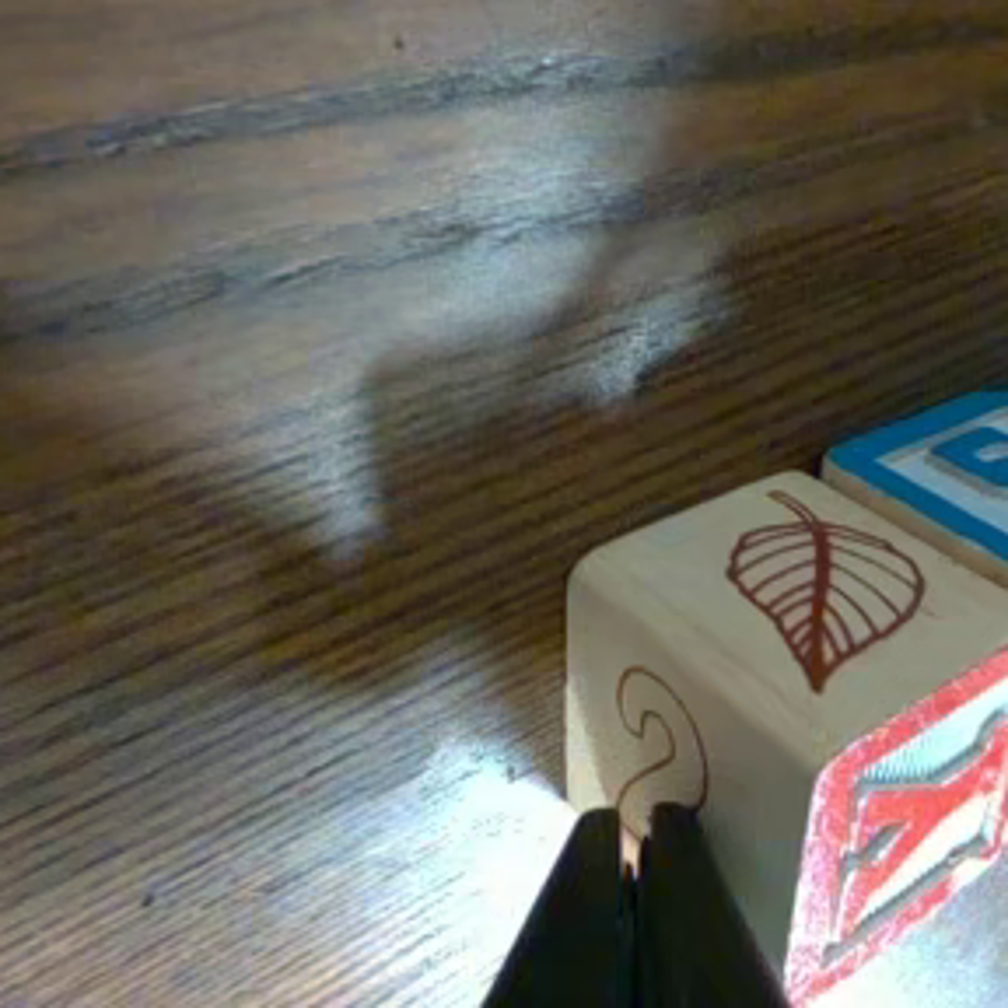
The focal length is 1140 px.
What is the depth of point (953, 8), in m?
0.099
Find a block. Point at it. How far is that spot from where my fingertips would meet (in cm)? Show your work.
Where the fingertips would meet: at (638, 868), depth ≈ 9.5 cm
Block: at (803, 659), depth ≈ 8.6 cm
Ahead = object depth - fingertip depth = 8.6 - 9.5 = -0.9 cm
Right of the fingertips ≈ 1.3 cm
Down from the fingertips ≈ -1.9 cm
Straight-line distance = √(ahead² + right² + down²) = √((-0.9)² + 1.3² + (-1.9)²) = 2.5 cm
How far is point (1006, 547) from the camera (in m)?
0.097
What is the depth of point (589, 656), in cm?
9.8
